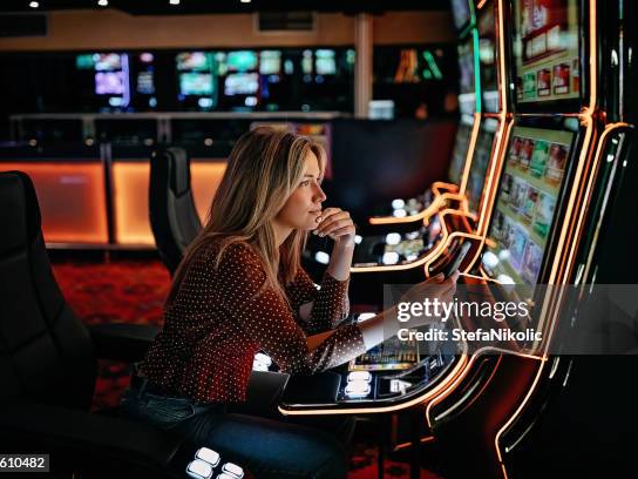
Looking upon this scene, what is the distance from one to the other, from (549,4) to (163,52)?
21.8 ft

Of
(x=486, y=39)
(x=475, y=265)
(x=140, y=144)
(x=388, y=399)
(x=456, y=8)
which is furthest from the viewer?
(x=140, y=144)

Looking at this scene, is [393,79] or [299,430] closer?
[299,430]

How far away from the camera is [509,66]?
79.5 inches

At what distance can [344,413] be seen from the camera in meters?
1.30

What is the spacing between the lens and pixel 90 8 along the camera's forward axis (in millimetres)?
7351

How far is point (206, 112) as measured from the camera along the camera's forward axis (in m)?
7.67

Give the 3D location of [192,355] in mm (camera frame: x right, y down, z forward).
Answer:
(-250, 229, 1387)

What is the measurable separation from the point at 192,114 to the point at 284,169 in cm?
651

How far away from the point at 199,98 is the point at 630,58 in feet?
22.4

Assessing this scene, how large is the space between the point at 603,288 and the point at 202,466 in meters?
0.92

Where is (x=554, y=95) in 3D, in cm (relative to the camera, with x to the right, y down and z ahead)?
(54, -33, 160)

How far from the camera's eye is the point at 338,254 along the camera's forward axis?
1676 millimetres

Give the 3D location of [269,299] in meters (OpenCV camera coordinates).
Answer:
(-0.10, 0.12, 1.36)

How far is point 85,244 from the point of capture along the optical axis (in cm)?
521

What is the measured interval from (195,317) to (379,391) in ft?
1.27

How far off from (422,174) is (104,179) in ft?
7.94

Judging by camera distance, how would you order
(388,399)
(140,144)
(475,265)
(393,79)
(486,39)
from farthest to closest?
(393,79) > (140,144) > (486,39) > (475,265) > (388,399)

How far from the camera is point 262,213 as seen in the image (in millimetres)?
1420

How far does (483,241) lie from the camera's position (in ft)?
6.50

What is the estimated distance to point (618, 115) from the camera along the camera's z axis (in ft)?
4.16

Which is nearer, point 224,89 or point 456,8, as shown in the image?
point 456,8

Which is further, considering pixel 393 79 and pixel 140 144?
pixel 393 79
